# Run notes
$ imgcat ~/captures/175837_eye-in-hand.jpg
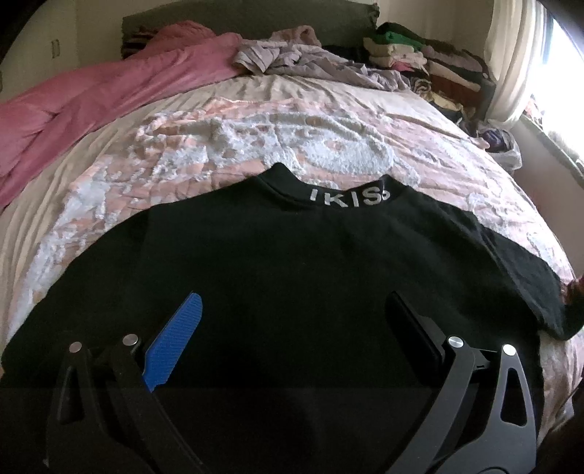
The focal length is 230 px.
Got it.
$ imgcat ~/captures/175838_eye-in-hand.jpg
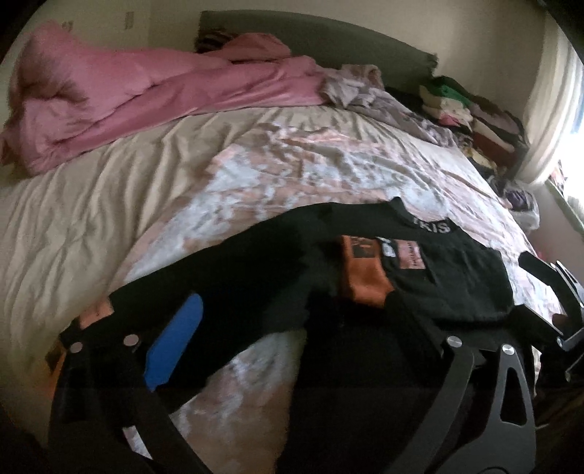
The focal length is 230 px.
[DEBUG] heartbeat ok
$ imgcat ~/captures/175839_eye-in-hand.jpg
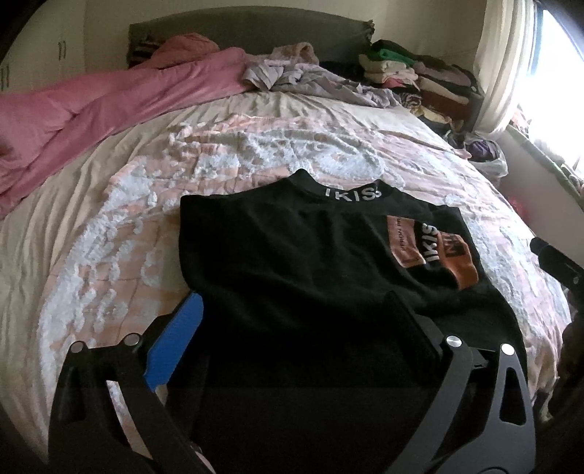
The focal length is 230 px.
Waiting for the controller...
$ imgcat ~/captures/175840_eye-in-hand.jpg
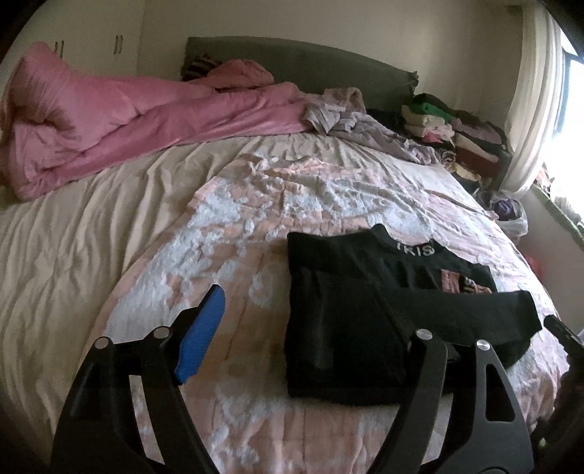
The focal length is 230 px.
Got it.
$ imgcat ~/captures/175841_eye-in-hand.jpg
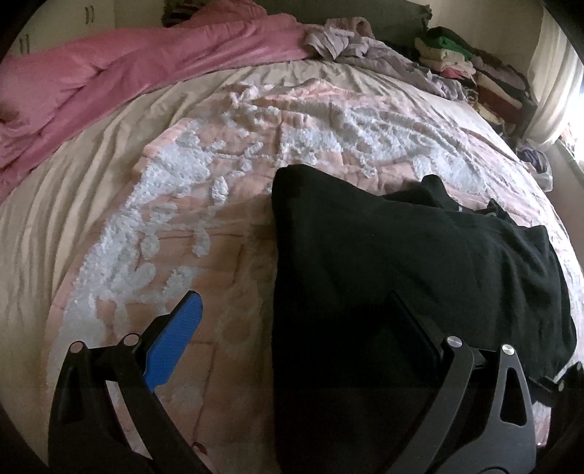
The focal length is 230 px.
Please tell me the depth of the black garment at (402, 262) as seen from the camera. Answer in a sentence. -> It's about 122 millimetres away.
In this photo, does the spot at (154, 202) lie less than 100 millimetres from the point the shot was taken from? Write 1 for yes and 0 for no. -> 0
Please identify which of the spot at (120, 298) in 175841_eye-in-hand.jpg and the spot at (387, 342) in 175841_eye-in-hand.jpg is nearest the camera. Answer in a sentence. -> The nearer one is the spot at (387, 342) in 175841_eye-in-hand.jpg.
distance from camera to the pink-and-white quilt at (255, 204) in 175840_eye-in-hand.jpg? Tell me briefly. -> 387 millimetres, roughly.
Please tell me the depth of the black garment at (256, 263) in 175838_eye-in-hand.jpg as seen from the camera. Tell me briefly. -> Approximately 222 millimetres.
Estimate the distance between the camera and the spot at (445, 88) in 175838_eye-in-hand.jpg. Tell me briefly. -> Around 1148 millimetres.
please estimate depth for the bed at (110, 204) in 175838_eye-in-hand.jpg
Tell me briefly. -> 263 millimetres or so.
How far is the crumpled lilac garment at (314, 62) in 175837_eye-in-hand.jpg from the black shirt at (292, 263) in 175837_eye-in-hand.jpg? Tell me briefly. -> Around 835 millimetres.
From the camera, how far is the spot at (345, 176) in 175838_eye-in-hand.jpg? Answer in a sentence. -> I'd say 404 millimetres.
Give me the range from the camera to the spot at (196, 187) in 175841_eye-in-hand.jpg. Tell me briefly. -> Estimated at 179 millimetres.
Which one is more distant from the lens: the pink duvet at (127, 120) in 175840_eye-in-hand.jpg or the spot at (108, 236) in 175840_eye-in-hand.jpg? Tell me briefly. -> Farther: the pink duvet at (127, 120) in 175840_eye-in-hand.jpg
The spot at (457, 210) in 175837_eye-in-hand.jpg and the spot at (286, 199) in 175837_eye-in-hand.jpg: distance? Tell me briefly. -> 205 millimetres or so.
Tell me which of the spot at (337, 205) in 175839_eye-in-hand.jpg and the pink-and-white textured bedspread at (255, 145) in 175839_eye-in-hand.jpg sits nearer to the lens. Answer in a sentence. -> The nearer one is the spot at (337, 205) in 175839_eye-in-hand.jpg.
